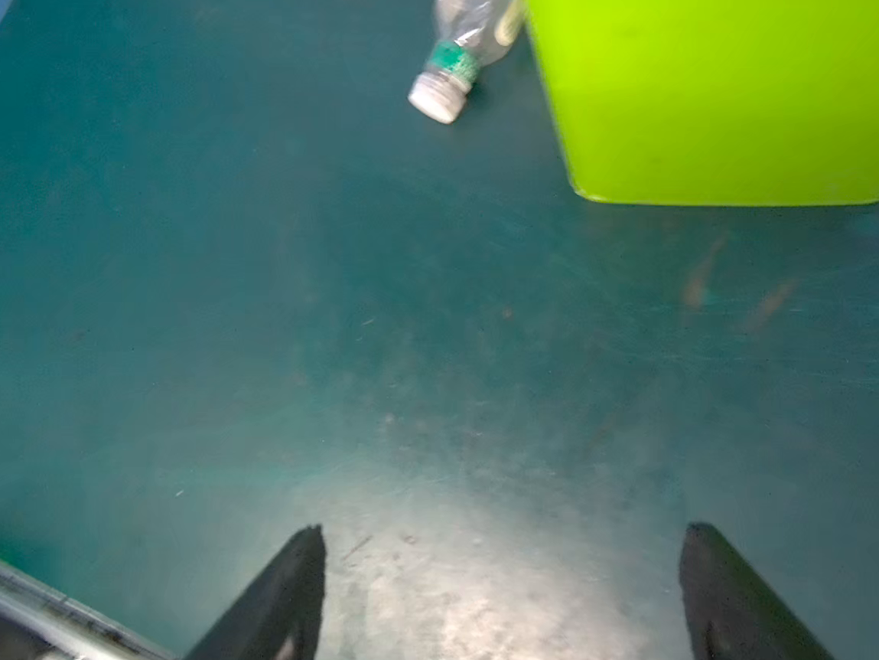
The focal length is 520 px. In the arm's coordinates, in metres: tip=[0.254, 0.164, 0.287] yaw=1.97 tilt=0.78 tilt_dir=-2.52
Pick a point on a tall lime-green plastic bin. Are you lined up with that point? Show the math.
Tall lime-green plastic bin: at (782, 42)
Spot straight below the gripper: (573, 462)
Gap right in the image ≈ 0.101 m
Gap up in the image ≈ 0.156 m
Image right, in the arm's axes = (cos(yaw), sin(yaw)) = (cos(1.97), sin(1.97)) = (-0.389, 0.921)
Image up, in the arm's axes = (-sin(yaw), cos(yaw)) = (-0.921, -0.389)
Move = gap right × image right + gap up × image up = 0.101 × (-0.389, 0.921) + 0.156 × (-0.921, -0.389) = (-0.183, 0.032) m
New position = tip + move = (0.254, 0.164) + (-0.183, 0.032) = (0.071, 0.196) m
Distance to move = √((-0.183)² + 0.032²) = 0.186 m
Lined up (within 0.02 m)? 0.186 ≥ 0.02, so no
